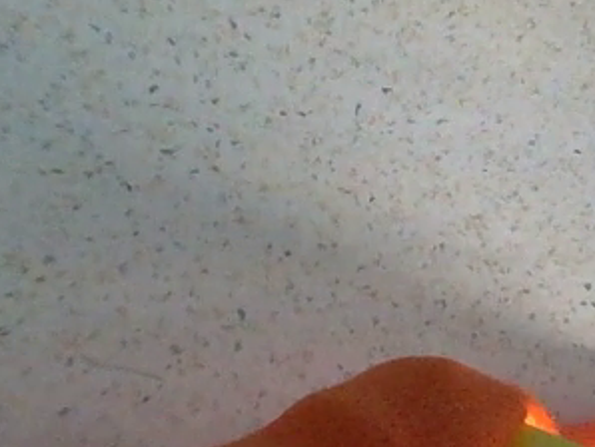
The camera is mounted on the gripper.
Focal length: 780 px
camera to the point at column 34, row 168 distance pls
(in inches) 11.1 in
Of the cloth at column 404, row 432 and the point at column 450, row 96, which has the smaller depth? the cloth at column 404, row 432
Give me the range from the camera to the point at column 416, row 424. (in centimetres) 8.4 cm
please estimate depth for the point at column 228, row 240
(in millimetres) 300 mm
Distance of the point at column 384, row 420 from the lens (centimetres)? 8.5 cm
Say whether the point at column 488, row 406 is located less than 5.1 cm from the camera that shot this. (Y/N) N
